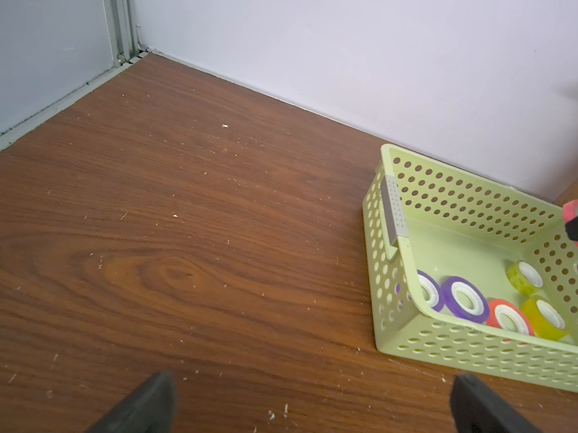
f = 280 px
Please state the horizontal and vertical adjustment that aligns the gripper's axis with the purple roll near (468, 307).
right: 17.1 cm; down: 13.2 cm
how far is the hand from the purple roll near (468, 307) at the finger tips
27.6 cm
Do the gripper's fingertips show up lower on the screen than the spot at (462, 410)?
no
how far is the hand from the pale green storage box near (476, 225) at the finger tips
38.2 cm
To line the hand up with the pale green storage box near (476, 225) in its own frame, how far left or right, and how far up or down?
right: 23.2 cm; down: 9.7 cm
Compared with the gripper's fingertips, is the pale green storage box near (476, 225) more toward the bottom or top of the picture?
top
